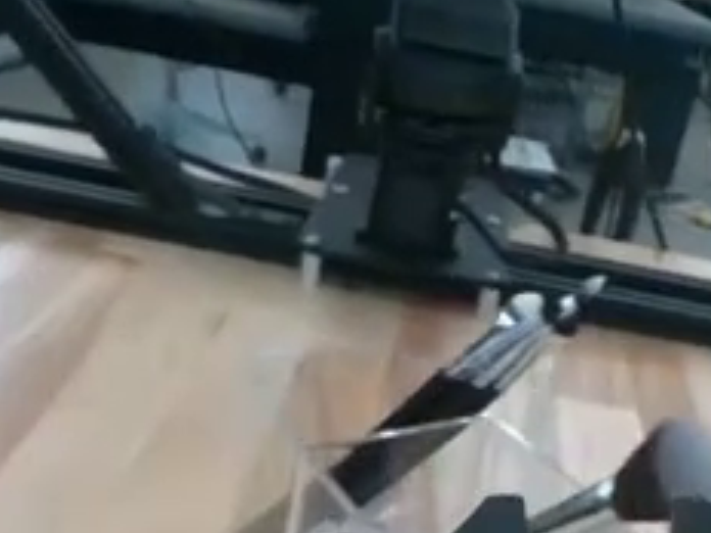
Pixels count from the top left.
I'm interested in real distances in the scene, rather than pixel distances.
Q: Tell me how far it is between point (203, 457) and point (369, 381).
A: It's about 4.2 in.
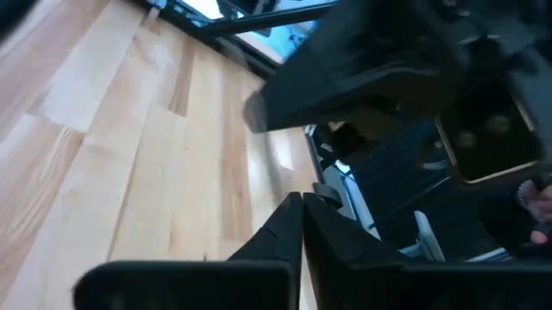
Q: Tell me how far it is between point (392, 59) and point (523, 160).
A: It's about 2.8 in.
